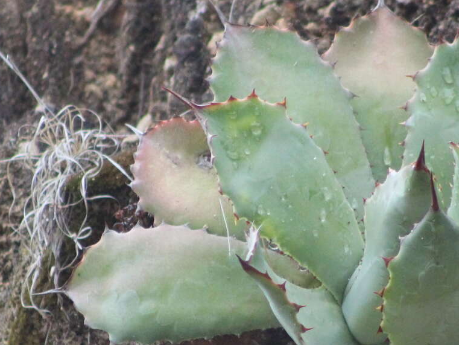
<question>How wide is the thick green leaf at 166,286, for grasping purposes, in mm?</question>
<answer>52 mm</answer>
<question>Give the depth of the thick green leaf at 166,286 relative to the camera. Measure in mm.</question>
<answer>631 mm</answer>
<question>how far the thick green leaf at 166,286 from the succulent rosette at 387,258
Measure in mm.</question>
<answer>113 mm</answer>
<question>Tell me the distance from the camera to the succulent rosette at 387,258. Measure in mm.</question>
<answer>576 mm</answer>
